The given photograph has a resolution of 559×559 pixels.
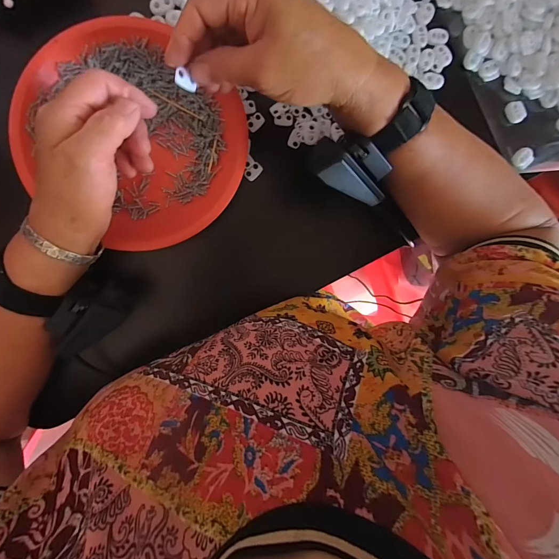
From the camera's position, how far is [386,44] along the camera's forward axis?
312mm

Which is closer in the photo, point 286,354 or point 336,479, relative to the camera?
point 336,479

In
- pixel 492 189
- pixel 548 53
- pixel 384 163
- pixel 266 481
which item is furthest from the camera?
pixel 548 53

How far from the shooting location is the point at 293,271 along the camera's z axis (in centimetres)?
40.7

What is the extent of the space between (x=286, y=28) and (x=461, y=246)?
0.231 metres

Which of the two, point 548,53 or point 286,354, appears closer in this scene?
point 286,354

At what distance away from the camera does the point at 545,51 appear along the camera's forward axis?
34.1cm

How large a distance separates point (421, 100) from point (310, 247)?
0.204 metres

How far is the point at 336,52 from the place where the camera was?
191 millimetres

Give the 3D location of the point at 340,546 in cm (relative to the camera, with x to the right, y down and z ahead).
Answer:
(2.6, 12.1, 15.9)

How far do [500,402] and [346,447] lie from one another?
0.288 feet

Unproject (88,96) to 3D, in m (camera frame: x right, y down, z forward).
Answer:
(-0.124, -0.118, 0.186)

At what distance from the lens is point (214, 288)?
0.405 metres

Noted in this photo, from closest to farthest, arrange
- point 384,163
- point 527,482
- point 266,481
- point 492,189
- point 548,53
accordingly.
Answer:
point 527,482, point 266,481, point 384,163, point 492,189, point 548,53

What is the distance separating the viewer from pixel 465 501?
0.157 m

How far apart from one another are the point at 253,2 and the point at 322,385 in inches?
9.34

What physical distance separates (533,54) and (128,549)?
52.0cm

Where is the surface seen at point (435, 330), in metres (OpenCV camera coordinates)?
(0.122, 0.040, 0.276)

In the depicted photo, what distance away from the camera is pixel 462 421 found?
7.49 inches

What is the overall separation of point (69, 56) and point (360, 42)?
23.9 centimetres

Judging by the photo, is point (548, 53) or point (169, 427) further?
point (548, 53)

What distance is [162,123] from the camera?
0.920ft

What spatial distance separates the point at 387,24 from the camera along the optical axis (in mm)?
312
